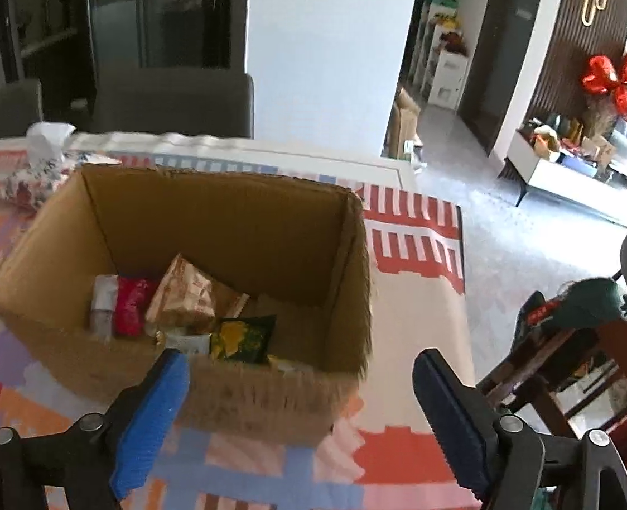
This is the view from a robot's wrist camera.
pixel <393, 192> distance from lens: 50.2 cm
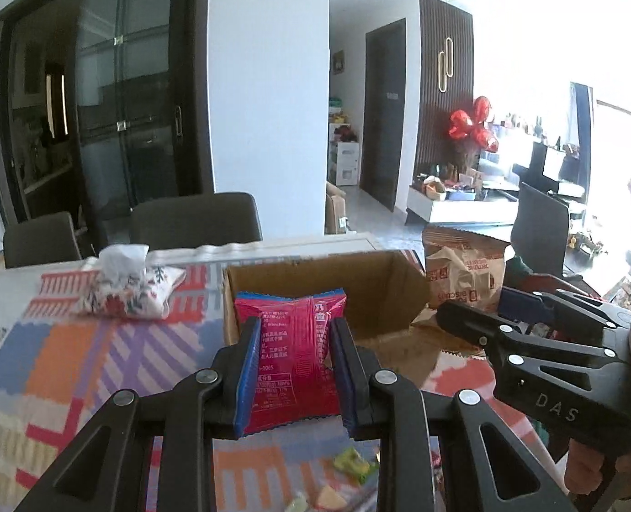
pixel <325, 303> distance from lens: 12.2 cm
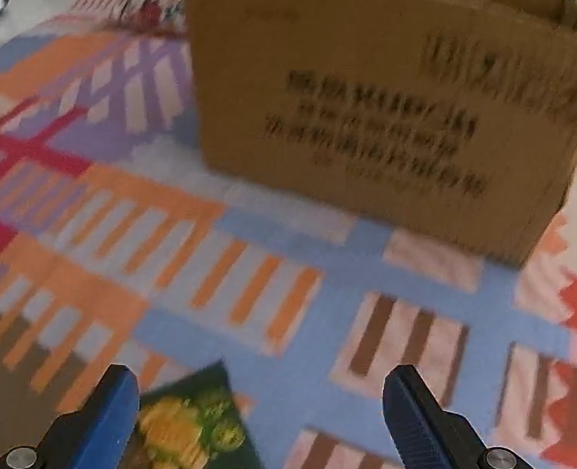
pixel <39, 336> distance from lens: 21.1 cm
